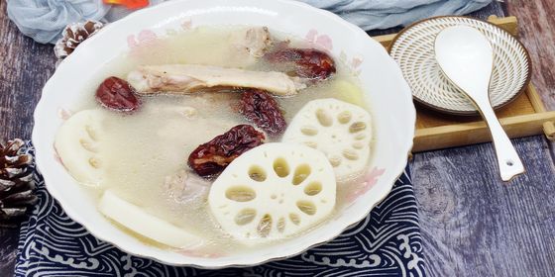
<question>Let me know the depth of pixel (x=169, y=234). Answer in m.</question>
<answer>Its depth is about 0.620 m.</answer>
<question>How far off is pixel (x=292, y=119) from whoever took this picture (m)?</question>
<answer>0.678 m from the camera.</answer>
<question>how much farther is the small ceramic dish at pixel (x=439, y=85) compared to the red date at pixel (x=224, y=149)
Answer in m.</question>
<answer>Depth difference is 0.123 m.</answer>
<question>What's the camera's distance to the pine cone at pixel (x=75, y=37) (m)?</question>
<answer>I'd say 0.784 m.</answer>
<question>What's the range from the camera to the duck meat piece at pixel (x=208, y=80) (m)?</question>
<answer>Estimated at 0.693 m.</answer>
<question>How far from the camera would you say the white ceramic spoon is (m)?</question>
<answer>The camera is 0.752 m from the white ceramic spoon.</answer>
